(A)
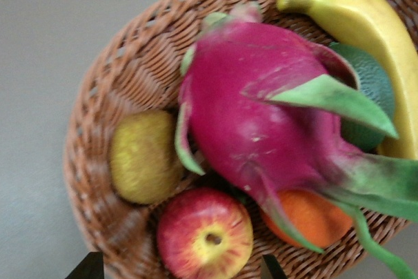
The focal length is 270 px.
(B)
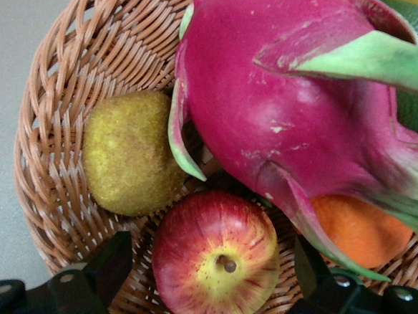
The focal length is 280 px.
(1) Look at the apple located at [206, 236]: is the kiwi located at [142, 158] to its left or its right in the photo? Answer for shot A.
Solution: left
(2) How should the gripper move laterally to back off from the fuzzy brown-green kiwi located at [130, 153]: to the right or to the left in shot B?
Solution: right
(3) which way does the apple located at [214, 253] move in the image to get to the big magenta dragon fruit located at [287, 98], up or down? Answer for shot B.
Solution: up
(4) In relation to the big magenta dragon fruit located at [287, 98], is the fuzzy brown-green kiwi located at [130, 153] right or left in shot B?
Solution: left
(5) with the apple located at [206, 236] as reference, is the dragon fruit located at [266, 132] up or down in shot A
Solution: up
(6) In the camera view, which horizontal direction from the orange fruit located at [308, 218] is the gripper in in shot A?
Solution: left
